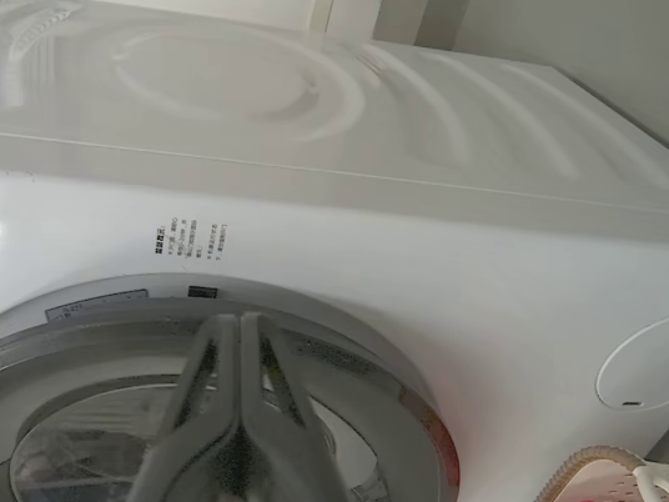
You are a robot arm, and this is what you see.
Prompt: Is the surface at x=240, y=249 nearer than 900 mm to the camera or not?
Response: Yes

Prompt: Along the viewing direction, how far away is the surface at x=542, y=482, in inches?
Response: 24 in

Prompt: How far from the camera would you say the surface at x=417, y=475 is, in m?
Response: 0.52 m

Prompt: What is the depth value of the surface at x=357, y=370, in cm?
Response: 43 cm

